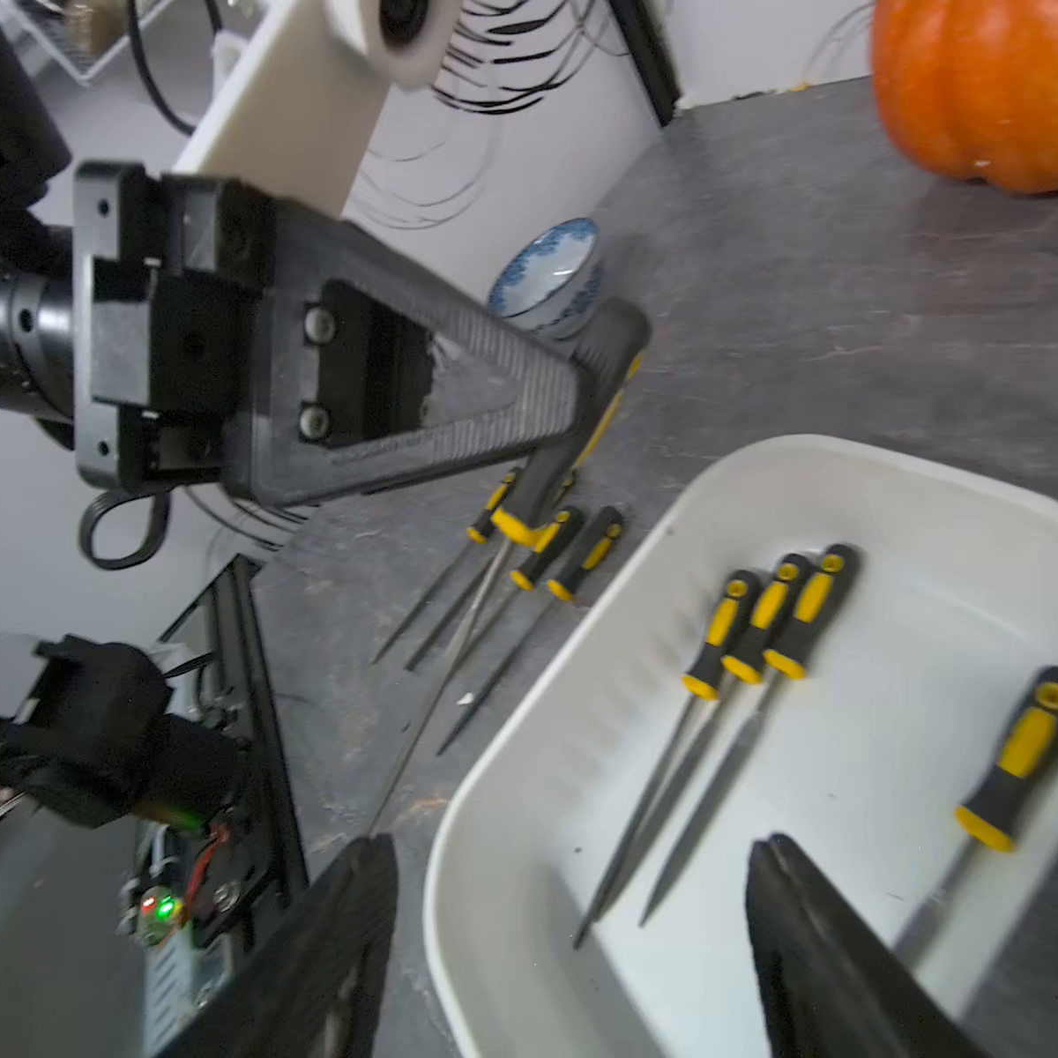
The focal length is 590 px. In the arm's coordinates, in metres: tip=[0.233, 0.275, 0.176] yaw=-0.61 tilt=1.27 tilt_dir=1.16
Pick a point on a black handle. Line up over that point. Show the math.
Black handle: pixel (777, 600)
Going straight down, the gripper lands at: (841, 997)
Offset right in the image ≈ 0.015 m (measured in the arm's xy plane; from this camera angle, the point appears left of the landing spot)
Offset up in the image ≈ 0.134 m
Image right, in the arm's axes = (cos(yaw), sin(yaw)) = (cos(-0.61), sin(-0.61)) = (0.820, -0.573)
Image up, in the arm's axes = (-sin(yaw), cos(yaw)) = (0.573, 0.820)
Move = offset right * image right + offset up * image up = 0.015 * (0.820, -0.573) + 0.134 * (0.573, 0.820) = (0.089, 0.101) m
Goal = tip + move = (0.233, 0.275) + (0.089, 0.101) = (0.322, 0.376) m
Length of the move = sqrt(0.089^2 + 0.101^2) = 0.135 m
Already lined up (within 0.02 m)? 0.135 >= 0.02, so no
